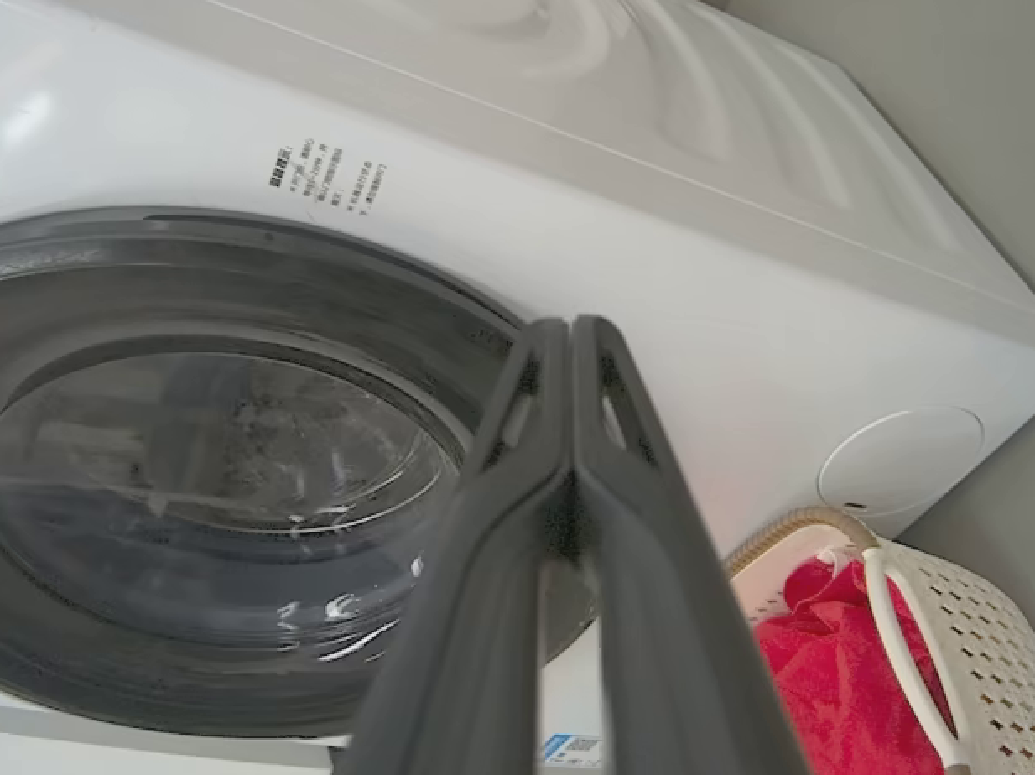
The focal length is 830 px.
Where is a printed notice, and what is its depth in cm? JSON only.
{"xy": [324, 173], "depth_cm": 36.5}
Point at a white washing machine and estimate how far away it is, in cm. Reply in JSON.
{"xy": [146, 128], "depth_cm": 34.6}
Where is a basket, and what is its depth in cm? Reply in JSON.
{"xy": [1019, 752], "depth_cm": 37.5}
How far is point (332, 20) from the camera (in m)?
0.402
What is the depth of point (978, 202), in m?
0.628
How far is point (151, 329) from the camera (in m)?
0.397
